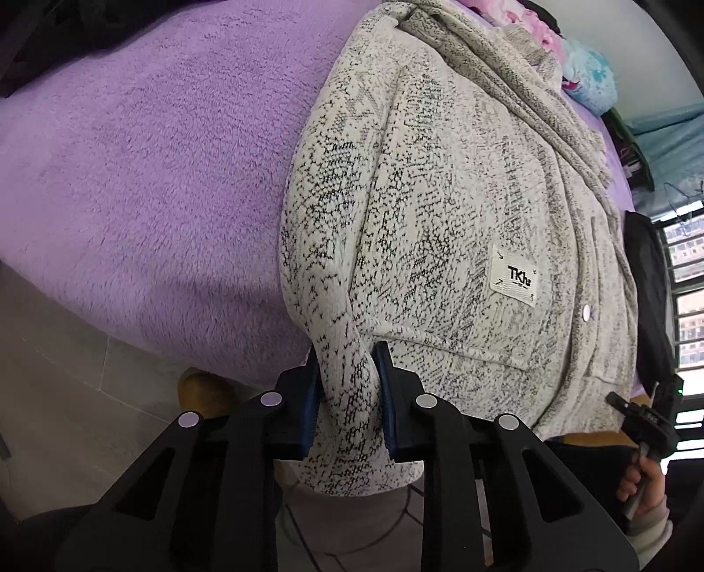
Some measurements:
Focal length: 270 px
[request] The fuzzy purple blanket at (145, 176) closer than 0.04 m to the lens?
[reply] No.
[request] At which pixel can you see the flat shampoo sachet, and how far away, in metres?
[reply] I can't answer that: there isn't a flat shampoo sachet in the photo.
